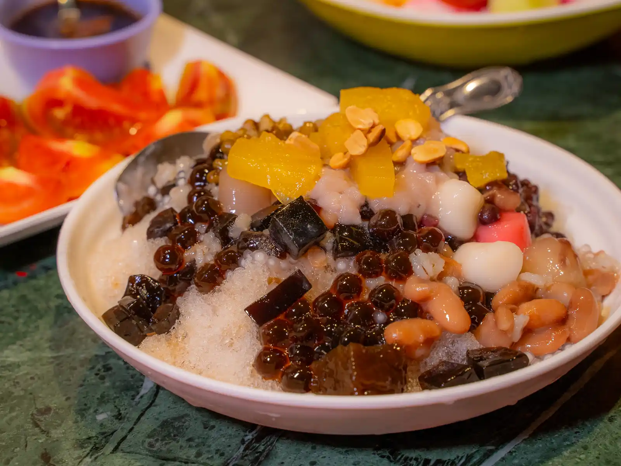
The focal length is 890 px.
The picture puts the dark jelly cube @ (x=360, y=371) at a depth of 0.262 m.
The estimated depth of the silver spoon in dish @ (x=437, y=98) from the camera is 0.382 m.
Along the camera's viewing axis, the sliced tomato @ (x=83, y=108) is 0.426 m out.
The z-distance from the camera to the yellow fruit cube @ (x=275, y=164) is 0.307 m.
